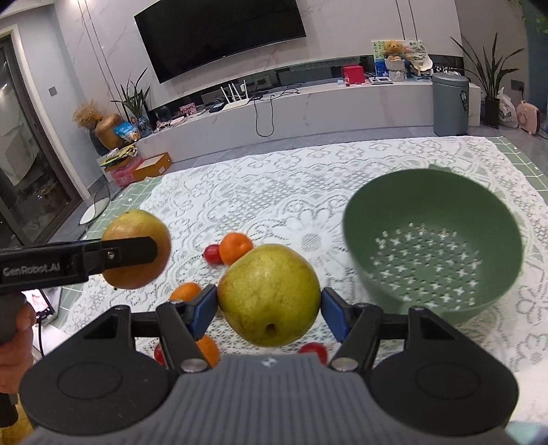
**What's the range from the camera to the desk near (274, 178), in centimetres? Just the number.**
52.2

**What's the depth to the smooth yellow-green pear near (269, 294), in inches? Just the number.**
4.6

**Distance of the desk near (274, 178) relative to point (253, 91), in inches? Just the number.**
61.9

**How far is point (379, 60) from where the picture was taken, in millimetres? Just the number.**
1411

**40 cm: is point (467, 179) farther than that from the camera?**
No

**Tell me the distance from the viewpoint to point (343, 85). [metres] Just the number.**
1.496

